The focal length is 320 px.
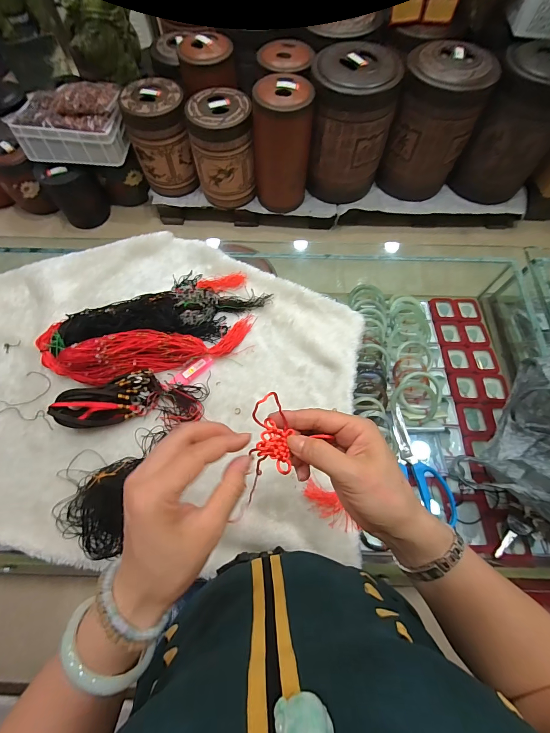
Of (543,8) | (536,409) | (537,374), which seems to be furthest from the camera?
(543,8)

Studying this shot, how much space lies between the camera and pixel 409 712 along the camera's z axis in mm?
164

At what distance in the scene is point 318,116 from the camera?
1329 millimetres

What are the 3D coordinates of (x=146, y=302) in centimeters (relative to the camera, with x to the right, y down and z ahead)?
(-22.1, -11.0, 55.0)

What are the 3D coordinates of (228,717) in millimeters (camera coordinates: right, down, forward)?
(-25, 192, 175)

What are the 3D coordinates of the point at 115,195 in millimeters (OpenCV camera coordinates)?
(-883, -946, 1775)

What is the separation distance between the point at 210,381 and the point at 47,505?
29.1cm

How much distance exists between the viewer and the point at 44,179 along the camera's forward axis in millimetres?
1598

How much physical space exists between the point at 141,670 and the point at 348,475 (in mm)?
202

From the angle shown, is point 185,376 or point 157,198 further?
point 157,198

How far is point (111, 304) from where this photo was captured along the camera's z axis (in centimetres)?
58.6

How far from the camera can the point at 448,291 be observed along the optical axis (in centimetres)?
78.5

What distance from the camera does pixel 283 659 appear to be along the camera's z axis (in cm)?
21.2

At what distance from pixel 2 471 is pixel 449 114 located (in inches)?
71.21

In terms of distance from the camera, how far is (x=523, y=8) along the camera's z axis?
1237 mm

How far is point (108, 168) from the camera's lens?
163.3cm

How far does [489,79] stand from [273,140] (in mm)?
851

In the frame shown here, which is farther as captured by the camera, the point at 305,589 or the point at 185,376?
the point at 185,376

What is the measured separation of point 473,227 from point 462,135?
0.63 metres

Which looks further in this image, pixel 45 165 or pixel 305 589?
pixel 45 165

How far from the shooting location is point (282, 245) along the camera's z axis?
166.9cm

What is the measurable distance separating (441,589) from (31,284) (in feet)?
2.46

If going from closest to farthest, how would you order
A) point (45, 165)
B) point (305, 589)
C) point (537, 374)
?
1. point (305, 589)
2. point (537, 374)
3. point (45, 165)
